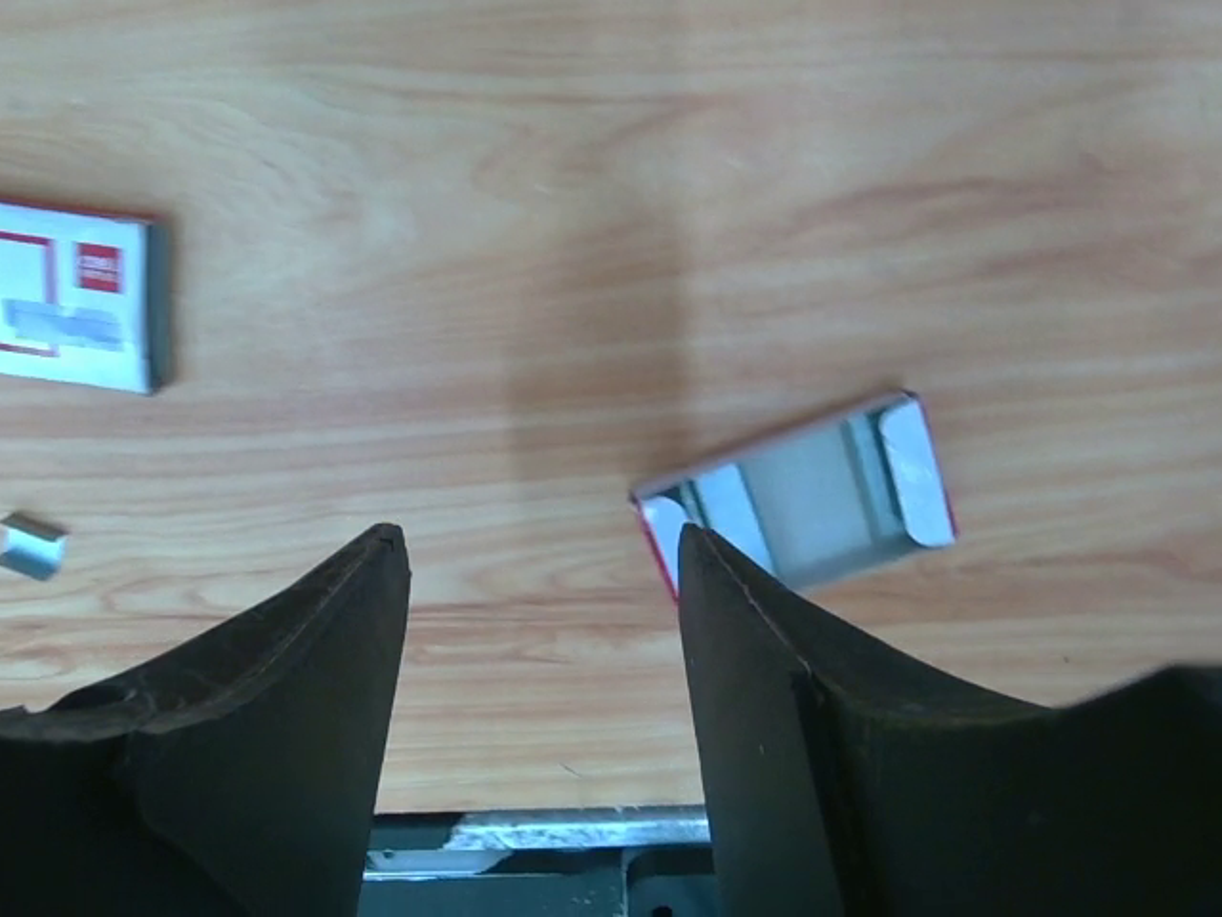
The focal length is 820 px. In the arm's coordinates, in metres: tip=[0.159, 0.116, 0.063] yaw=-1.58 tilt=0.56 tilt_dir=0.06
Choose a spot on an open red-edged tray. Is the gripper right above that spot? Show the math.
Open red-edged tray: pixel (810, 491)
Where the gripper would land: (551, 456)
Error right in the image ≈ 0.062 m
Error up in the image ≈ -0.007 m
Image right, in the arm's axes = (cos(yaw), sin(yaw)) = (cos(-1.58), sin(-1.58)) = (-0.009, -1.000)
Image up, in the arm's axes = (-sin(yaw), cos(yaw)) = (1.000, -0.009)
Move = error right * image right + error up * image up = 0.062 * (-0.009, -1.000) + (-0.007) * (1.000, -0.009) = (-0.008, -0.062) m
Target = tip + move = (0.159, 0.116) + (-0.008, -0.062) = (0.151, 0.054) m
Distance to move = sqrt((-0.008)^2 + (-0.062)^2) = 0.063 m
Lined up (within 0.02 m)? 0.063 >= 0.02, so no
